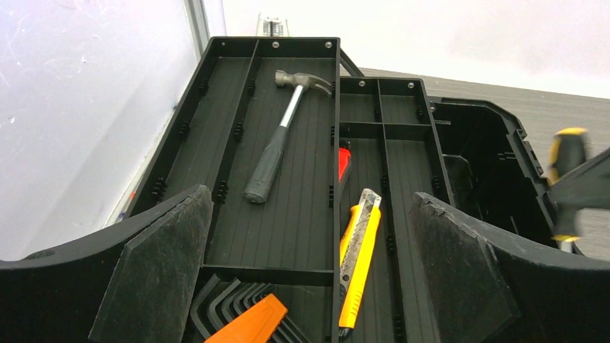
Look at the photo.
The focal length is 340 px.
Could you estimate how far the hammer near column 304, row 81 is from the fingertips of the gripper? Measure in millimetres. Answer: 230 millimetres
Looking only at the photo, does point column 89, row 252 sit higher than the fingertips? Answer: no
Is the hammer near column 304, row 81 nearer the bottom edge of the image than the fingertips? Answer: no
